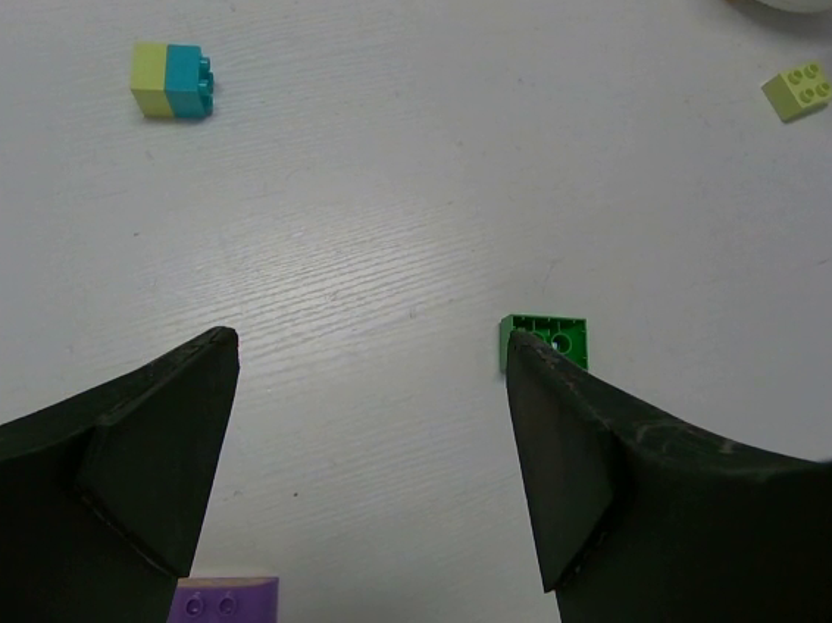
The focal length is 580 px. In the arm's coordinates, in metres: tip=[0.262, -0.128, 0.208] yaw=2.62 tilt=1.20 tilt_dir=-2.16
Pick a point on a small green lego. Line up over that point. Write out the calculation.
Small green lego: at (798, 93)
Where the gripper would land: (326, 405)
Gap right in the picture ≈ 0.334 m
Gap up in the picture ≈ 0.227 m
Picture right, in the arm's axes = (cos(yaw), sin(yaw)) = (cos(2.62), sin(2.62)) = (-0.867, 0.498)
Picture up, in the arm's axes = (-sin(yaw), cos(yaw)) = (-0.498, -0.867)
Move = gap right · picture right + gap up · picture up = 0.334 · (-0.867, 0.498) + 0.227 · (-0.498, -0.867) = (-0.403, -0.030) m
Target = tip + move = (0.262, -0.128) + (-0.403, -0.030) = (-0.141, -0.158) m
Distance to move = √((-0.403)² + (-0.030)²) = 0.404 m
Lined up already (within 0.02 m)? 0.404 ≥ 0.02, so no
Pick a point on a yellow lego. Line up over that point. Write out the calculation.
Yellow lego: at (147, 75)
Where the gripper would land: (326, 405)
Gap right in the picture ≈ -0.114 m
Gap up in the picture ≈ 0.185 m
Picture right, in the arm's axes = (cos(yaw), sin(yaw)) = (cos(2.62), sin(2.62)) = (-0.867, 0.498)
Picture up, in the arm's axes = (-sin(yaw), cos(yaw)) = (-0.498, -0.867)
Move = gap right · picture right + gap up · picture up = -0.114 · (-0.867, 0.498) + 0.185 · (-0.498, -0.867) = (0.007, -0.217) m
Target = tip + move = (0.262, -0.128) + (0.007, -0.217) = (0.269, -0.345) m
Distance to move = √(0.007² + (-0.217)²) = 0.217 m
Lined up already (within 0.02 m)? 0.217 ≥ 0.02, so no
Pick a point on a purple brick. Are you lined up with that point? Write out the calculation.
Purple brick: at (203, 600)
Where the gripper would land: (326, 405)
Gap right in the picture ≈ -0.059 m
Gap up in the picture ≈ -0.098 m
Picture right, in the arm's axes = (cos(yaw), sin(yaw)) = (cos(2.62), sin(2.62)) = (-0.867, 0.498)
Picture up, in the arm's axes = (-sin(yaw), cos(yaw)) = (-0.498, -0.867)
Move = gap right · picture right + gap up · picture up = -0.059 · (-0.867, 0.498) + (-0.098) · (-0.498, -0.867) = (0.100, 0.056) m
Target = tip + move = (0.262, -0.128) + (0.100, 0.056) = (0.362, -0.072) m
Distance to move = √(0.100² + 0.056²) = 0.115 m
Lined up (within 0.02 m)? 0.115 ≥ 0.02, so no
